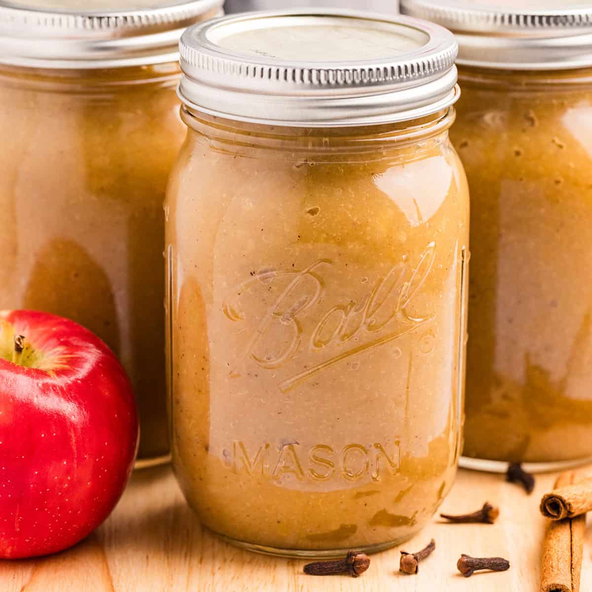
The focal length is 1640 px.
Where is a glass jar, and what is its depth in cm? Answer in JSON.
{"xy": [314, 286], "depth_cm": 42.1}
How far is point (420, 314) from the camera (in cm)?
43.4
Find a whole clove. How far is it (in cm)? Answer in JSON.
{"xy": [340, 565], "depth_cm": 44.4}
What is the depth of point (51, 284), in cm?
47.7
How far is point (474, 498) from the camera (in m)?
0.486
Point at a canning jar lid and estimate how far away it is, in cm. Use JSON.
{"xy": [319, 67], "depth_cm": 40.4}
